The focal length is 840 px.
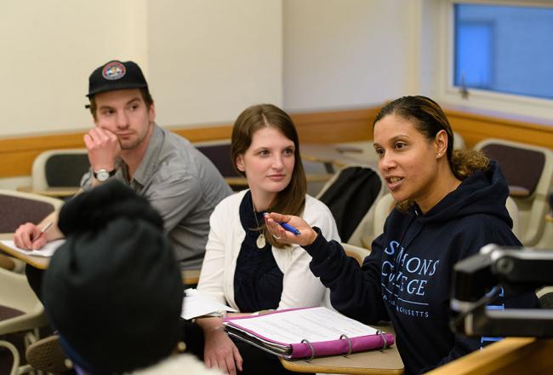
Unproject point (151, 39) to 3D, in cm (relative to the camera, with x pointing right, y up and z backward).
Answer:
(-71, 85, -478)

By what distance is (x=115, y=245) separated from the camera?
3.42ft

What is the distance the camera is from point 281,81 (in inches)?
206

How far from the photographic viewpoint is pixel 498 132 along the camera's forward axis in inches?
203

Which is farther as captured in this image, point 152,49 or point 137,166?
point 152,49

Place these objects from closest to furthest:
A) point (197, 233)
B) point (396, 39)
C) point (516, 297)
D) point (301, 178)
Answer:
1. point (516, 297)
2. point (301, 178)
3. point (197, 233)
4. point (396, 39)

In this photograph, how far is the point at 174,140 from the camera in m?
3.47

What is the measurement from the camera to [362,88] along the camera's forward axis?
5793 millimetres

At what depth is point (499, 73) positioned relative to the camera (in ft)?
17.8

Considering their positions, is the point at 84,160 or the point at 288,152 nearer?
the point at 288,152

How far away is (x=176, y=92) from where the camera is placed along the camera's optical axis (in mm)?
4941

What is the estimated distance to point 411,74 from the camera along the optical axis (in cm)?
590

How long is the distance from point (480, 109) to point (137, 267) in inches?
187

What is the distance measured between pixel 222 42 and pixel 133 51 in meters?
0.53

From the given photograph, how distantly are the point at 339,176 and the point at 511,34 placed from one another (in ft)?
7.01

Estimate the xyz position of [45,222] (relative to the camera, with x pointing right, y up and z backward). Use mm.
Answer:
(-903, -135, -3266)

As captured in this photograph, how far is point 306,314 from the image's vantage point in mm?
2373

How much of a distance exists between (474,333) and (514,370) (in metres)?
0.28

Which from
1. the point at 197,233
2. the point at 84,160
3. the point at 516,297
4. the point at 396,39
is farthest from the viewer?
the point at 396,39

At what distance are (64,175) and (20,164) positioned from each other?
293 mm

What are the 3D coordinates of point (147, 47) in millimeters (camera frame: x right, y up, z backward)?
(-737, 801, -4777)

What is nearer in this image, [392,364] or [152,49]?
[392,364]

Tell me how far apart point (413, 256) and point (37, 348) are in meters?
1.55
